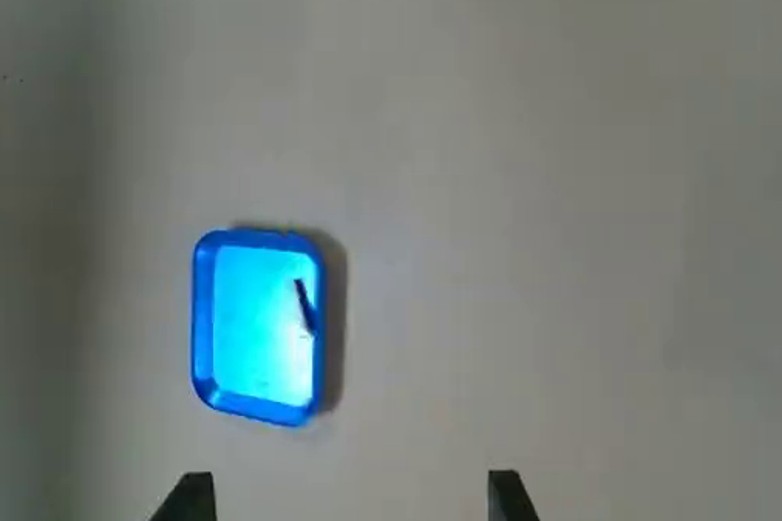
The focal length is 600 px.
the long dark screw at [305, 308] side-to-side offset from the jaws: left by 3.8 cm
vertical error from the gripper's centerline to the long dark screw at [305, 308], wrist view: up by 1.6 cm
